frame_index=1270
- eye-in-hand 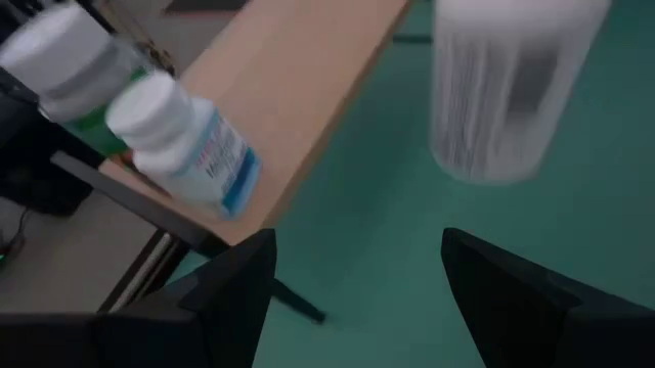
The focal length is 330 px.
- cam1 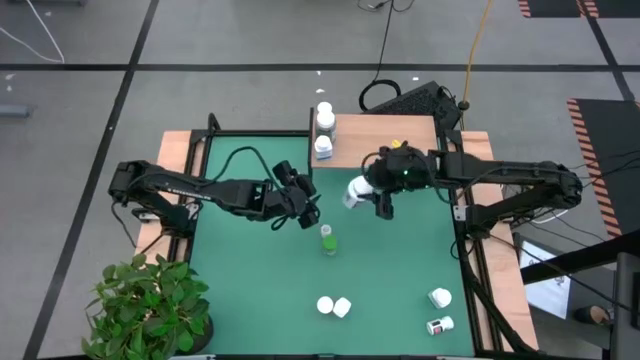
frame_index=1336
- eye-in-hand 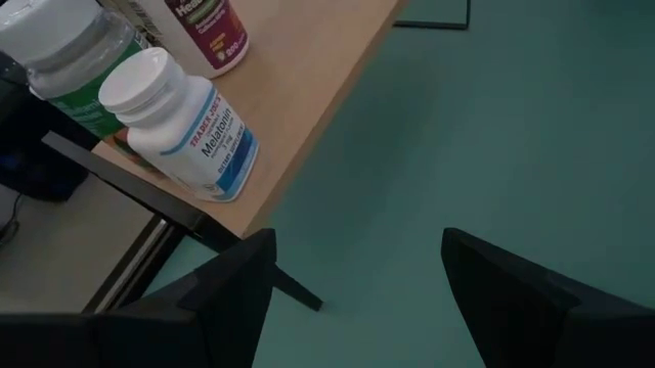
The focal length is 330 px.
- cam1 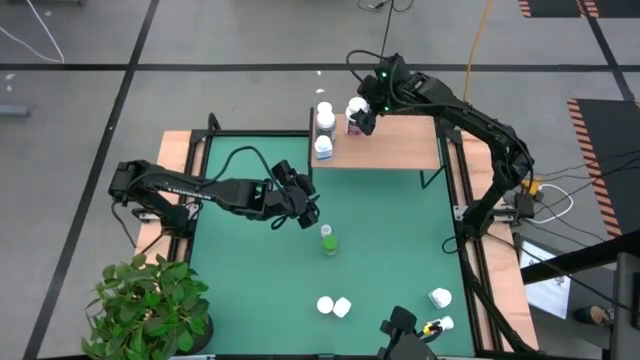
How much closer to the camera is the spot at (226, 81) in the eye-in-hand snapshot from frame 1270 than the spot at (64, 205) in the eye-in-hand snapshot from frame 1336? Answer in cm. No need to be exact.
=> 174 centimeters.
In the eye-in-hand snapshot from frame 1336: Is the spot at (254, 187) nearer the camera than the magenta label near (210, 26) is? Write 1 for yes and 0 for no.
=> 1
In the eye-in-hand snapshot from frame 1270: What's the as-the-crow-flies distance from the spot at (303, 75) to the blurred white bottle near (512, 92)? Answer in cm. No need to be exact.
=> Around 17 centimeters.
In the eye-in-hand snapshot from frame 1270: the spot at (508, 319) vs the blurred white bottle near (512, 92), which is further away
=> The blurred white bottle near (512, 92).
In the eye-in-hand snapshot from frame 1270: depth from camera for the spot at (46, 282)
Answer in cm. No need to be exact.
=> Around 181 centimeters.
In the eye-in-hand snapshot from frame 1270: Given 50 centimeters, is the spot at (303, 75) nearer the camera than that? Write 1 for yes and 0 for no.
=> 1
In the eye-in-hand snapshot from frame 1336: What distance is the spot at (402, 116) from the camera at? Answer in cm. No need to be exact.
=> Around 39 centimeters.
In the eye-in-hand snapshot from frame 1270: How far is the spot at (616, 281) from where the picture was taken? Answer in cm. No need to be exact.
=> Around 24 centimeters.
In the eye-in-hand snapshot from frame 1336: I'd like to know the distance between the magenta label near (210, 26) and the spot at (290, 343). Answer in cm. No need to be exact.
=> Around 27 centimeters.
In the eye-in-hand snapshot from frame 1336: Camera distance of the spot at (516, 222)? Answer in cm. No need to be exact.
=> Around 29 centimeters.
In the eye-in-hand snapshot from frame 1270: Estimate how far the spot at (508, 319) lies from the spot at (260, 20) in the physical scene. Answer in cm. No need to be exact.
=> Around 35 centimeters.
